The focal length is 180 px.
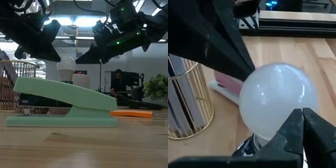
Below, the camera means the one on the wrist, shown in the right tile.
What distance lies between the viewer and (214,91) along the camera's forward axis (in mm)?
322

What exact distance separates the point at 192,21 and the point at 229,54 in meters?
0.033

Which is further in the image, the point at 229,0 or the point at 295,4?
the point at 295,4

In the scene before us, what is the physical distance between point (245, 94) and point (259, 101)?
0.040 ft

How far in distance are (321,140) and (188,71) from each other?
0.174 m

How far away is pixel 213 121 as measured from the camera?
27.4 centimetres

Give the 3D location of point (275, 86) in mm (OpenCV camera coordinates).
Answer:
(15, 1, 116)

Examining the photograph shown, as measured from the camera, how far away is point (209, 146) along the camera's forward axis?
0.801ft

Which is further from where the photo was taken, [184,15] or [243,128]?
[243,128]

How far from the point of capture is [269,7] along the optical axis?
2285mm

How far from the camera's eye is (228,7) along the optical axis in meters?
0.151

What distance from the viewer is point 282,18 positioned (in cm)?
54.6

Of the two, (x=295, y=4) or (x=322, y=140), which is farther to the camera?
(x=295, y=4)

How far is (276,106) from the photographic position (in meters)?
0.110

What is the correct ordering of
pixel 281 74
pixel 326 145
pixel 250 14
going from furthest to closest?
1. pixel 250 14
2. pixel 281 74
3. pixel 326 145

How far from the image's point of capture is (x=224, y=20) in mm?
145

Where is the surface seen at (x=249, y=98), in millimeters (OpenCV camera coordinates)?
(-1, 10, 120)

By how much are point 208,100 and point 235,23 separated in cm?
14.4

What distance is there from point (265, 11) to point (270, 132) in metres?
0.549

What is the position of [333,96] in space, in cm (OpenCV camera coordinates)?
(14.4, 2.3, 29.9)

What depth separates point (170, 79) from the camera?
198 mm

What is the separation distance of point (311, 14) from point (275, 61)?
0.301 m

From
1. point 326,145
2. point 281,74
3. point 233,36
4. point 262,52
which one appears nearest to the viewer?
point 326,145
